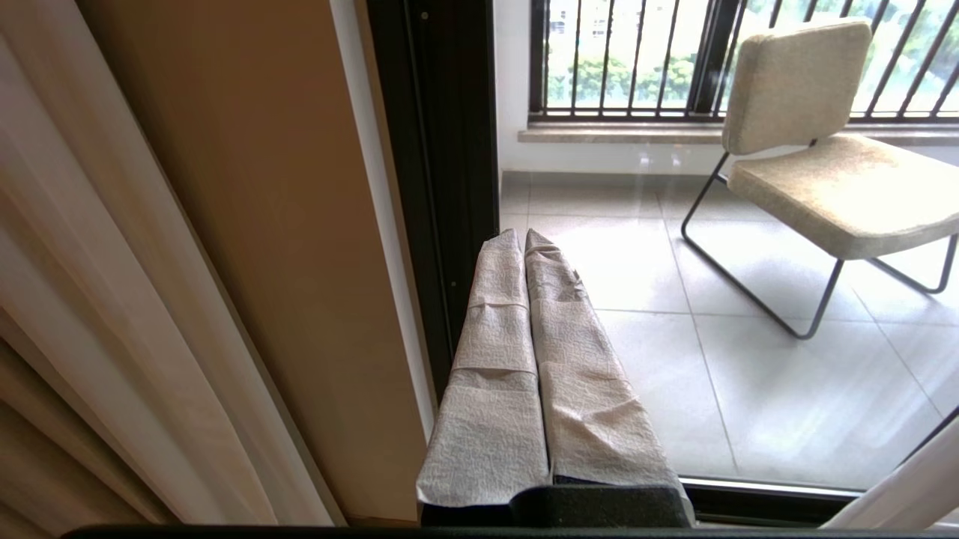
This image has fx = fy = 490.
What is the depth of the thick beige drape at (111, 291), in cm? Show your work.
Physical size ≈ 22.8 cm
Opposite edges: (10, 344), (197, 247)
Size in pixels = √((197 - 10)² + (344 - 247)²) = 211 px
Depth = focal length · physical size / size in pixels = 490 · 22.8 / 211 = 52.9 cm
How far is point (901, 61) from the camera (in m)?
1.865
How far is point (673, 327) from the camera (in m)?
1.600
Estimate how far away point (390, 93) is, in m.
0.521
